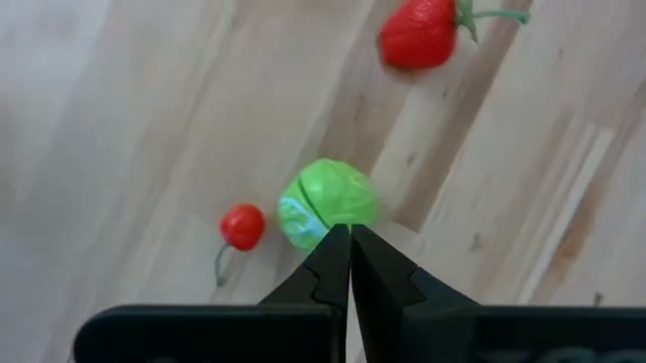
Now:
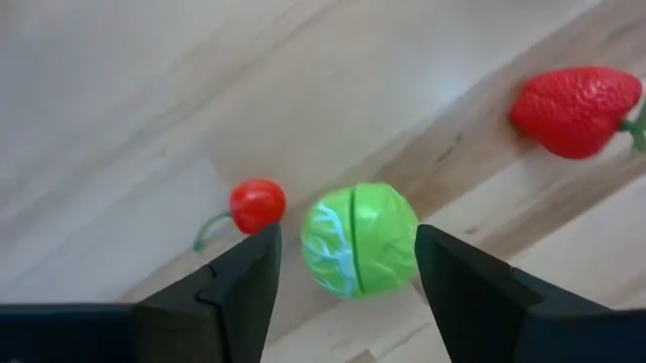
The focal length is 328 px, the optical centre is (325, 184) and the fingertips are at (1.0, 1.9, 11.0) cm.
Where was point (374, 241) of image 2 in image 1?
[327, 201]
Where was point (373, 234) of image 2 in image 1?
[324, 197]
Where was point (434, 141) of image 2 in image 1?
[344, 110]
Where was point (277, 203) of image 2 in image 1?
[254, 215]
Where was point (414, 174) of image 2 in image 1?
[345, 141]
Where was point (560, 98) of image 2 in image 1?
[404, 31]
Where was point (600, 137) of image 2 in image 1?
[445, 40]
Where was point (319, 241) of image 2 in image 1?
[292, 224]
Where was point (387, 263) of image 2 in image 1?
[345, 211]
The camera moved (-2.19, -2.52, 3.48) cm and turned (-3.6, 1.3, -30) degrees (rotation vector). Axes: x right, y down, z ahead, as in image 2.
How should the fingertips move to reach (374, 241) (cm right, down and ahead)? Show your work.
Same point in image 1: (327, 201)
Lens distortion: small
Without the rotation = (327, 201) rotated by (3.6, -1.3, 30) degrees = (316, 178)
Disparity in y = 178 - 241 = -63 px
Pixels from centre = 178 - 184 = -6 px
Depth = (focal length * move down - pixels from centre * move ahead) / disparity = (328 * (-2.52) - (-6) * 3.48) / (-63) = (-826.56 - (-20.88)) / (-63) = -805.68 / (-63) = 12.8 cm
Right of the camera = (x - centre x) * depth / focal length = (374 - 325) * 12.8 / 328 = 1.9 cm
Down from the camera = (y - centre y) * depth / focal length = (241 - 184) * 12.8 / 328 = 2.2 cm
Offset = (right, down, depth) - fingertips = (1.9, 2.2, 12.8) - (1.0, 1.9, 11.0) = (0.9, 0.3, 1.8) cm
Would closing now pinch that exact spot? no
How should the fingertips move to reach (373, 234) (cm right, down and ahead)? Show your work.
Same point in image 1: (324, 197)
Lens distortion: small
Without the rotation = (324, 197) rotated by (3.6, -1.3, 30) degrees = (316, 173)
Disparity in y = 173 - 234 = -61 px
Pixels from centre = 173 - 184 = -11 px
Depth = (focal length * move down - pixels from centre * move ahead) / disparity = (328 * (-2.52) - (-11) * 3.48) / (-61) = (-826.56 - (-38.28)) / (-61) = -788.28 / (-61) = 12.9 cm
Right of the camera = (x - centre x) * depth / focal length = (373 - 325) * 12.9 / 328 = 1.9 cm
Down from the camera = (y - centre y) * depth / focal length = (234 - 184) * 12.9 / 328 = 2.0 cm
Offset = (right, down, depth) - fingertips = (1.9, 2.0, 12.9) - (1.0, 1.9, 11.0) = (0.9, 0.1, 1.9) cm
Would closing now pinch that exact spot? no
